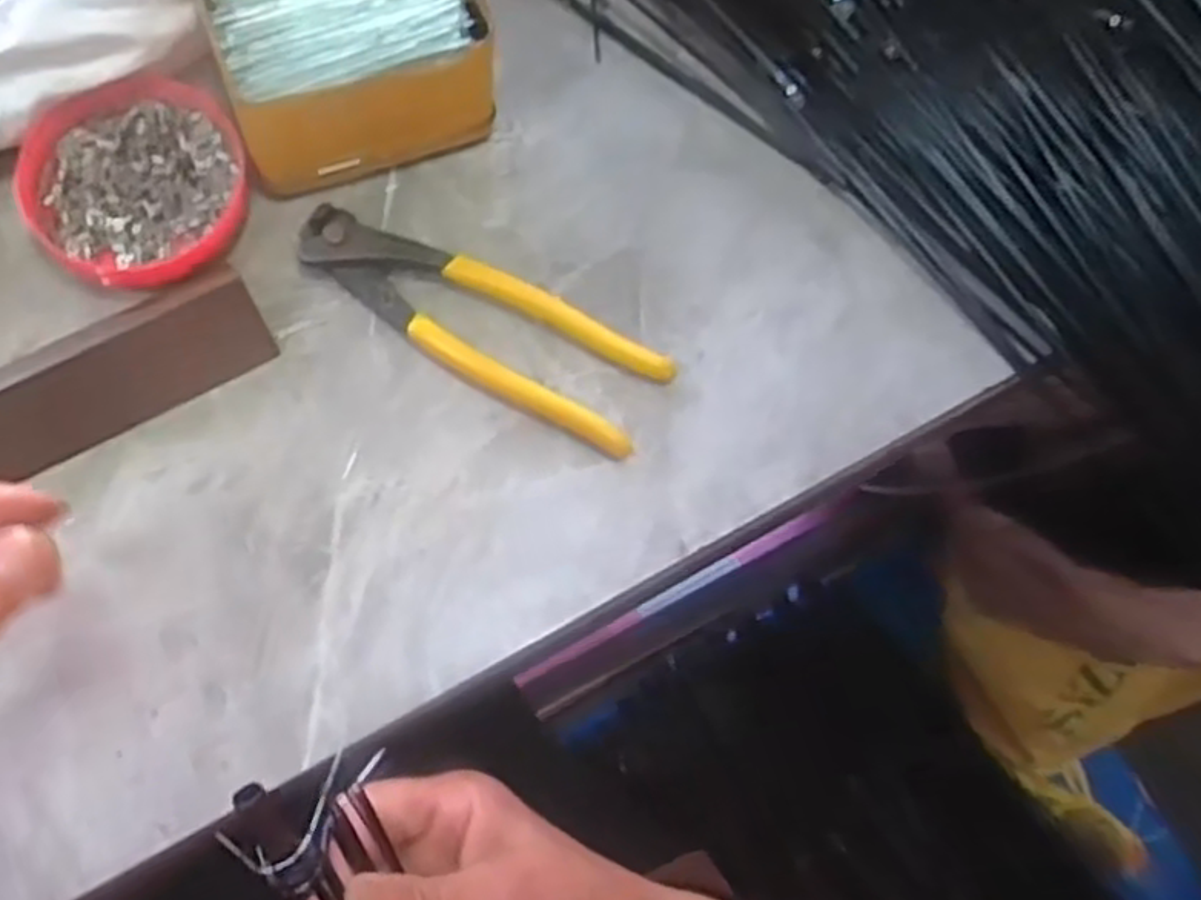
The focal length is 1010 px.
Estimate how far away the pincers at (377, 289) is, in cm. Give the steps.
Opposite edges: (298, 258), (632, 444)
Physical size ≈ 16.1 cm
Size in pixels = sqrt((632 - 298)^2 + (444 - 258)^2) = 382 px
Distance = focal length * physical size / size in pixels = 1010 * 16.1 / 382 = 42.6 cm
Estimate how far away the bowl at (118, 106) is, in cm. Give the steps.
Opposite edges: (11, 182), (249, 182)
Physical size ≈ 10.1 cm
Size in pixels = 249 - 11 = 238 px
Distance = focal length * physical size / size in pixels = 1010 * 10.1 / 238 = 42.9 cm
